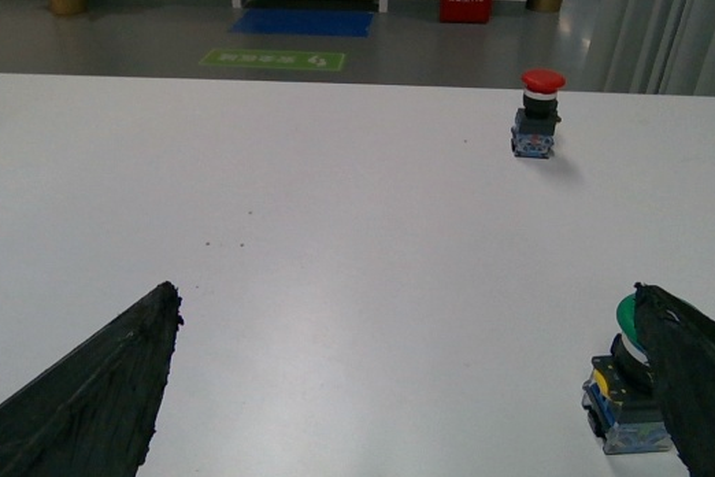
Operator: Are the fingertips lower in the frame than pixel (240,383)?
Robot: No.
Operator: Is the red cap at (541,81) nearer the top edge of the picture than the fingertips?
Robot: Yes.
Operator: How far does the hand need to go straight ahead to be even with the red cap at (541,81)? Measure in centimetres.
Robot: Estimated 37.5 cm.
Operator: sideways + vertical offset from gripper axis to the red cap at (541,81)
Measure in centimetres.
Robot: Go 15.4 cm to the right and 9.4 cm down.
